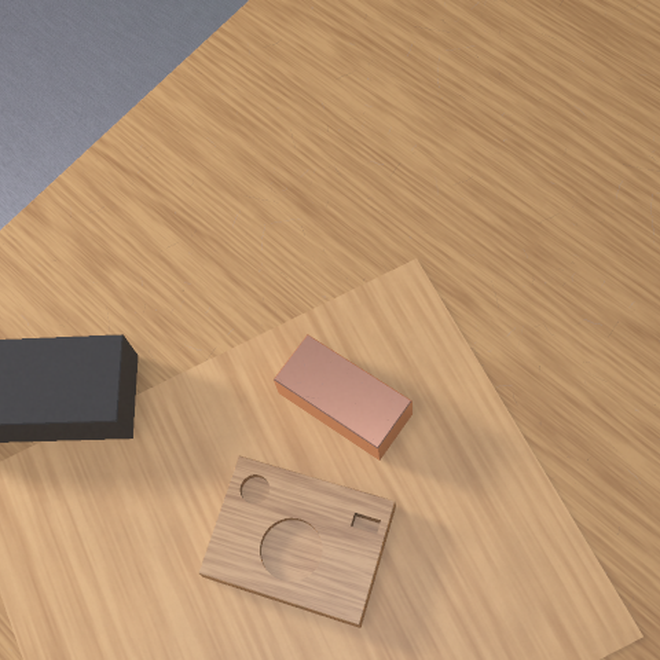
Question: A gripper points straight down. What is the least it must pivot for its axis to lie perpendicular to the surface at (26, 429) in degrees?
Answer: 88

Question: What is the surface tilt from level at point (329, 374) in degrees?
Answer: 0

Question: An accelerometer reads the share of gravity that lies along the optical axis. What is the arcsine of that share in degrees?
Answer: 67

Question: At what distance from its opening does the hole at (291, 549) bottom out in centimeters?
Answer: 0.7

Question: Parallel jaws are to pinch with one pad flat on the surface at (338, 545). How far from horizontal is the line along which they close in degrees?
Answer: 90

